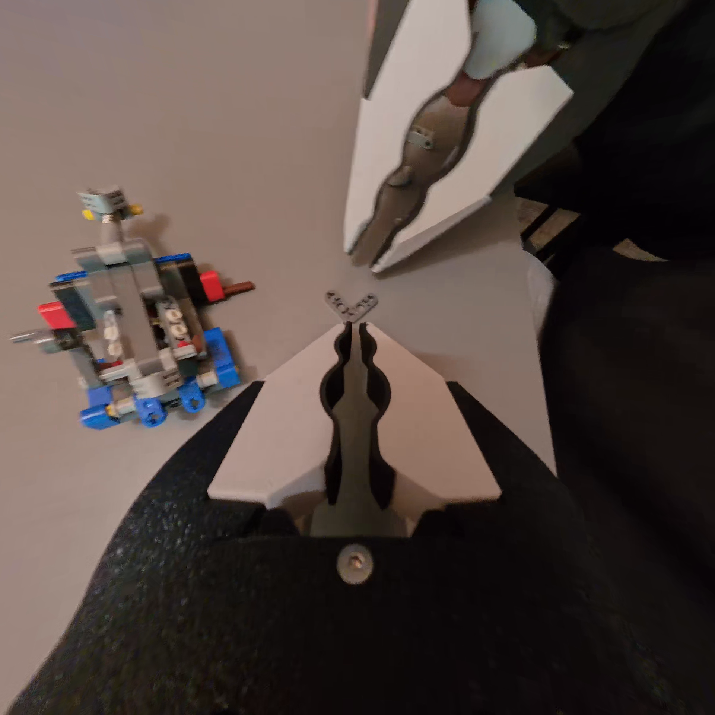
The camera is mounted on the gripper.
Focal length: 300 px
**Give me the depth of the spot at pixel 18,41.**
about 19.0 centimetres

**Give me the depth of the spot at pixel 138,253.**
about 12.6 centimetres

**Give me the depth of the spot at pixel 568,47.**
about 10.8 centimetres

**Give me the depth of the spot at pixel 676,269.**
about 18.8 centimetres

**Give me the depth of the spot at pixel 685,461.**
about 14.0 centimetres

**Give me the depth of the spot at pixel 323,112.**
about 21.1 centimetres

